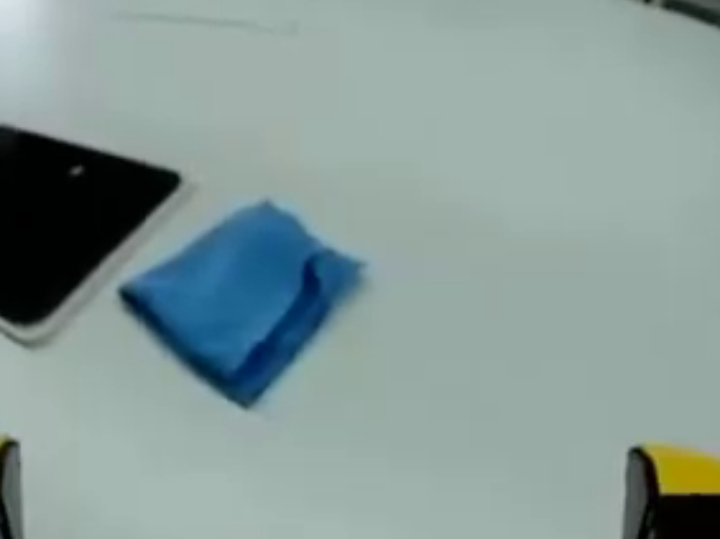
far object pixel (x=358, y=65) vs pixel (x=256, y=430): pixel (x=358, y=65)
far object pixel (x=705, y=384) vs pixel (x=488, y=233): pixel (x=488, y=233)
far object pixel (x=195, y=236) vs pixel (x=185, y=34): pixel (x=185, y=34)
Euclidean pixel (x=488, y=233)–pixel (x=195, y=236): 0.18 meters
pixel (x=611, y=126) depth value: 0.47 meters
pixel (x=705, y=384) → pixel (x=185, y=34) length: 0.62 meters
